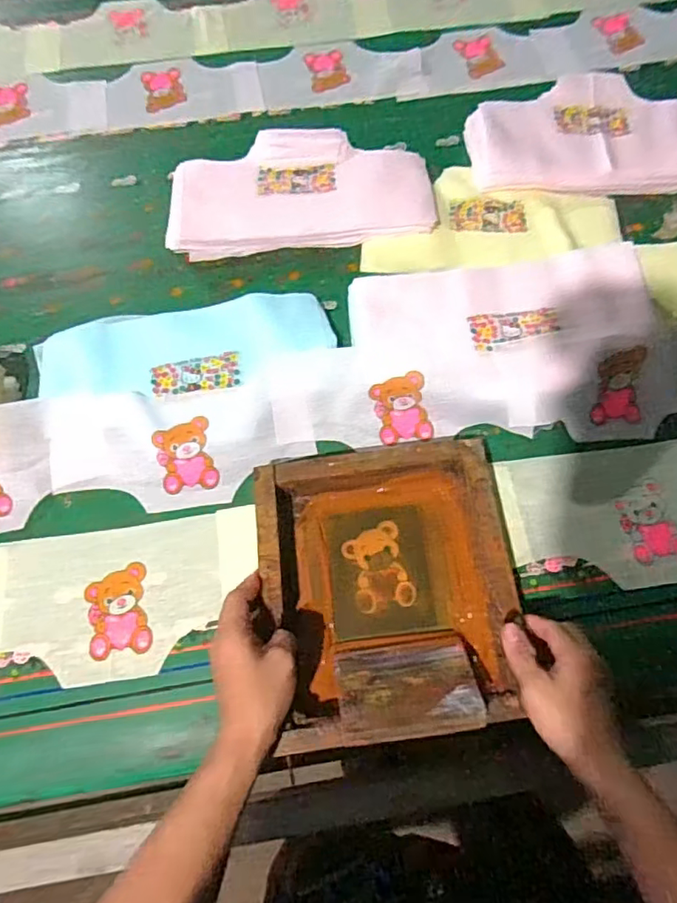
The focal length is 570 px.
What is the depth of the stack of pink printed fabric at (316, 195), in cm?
74.6
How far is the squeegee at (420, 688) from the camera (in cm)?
50.3
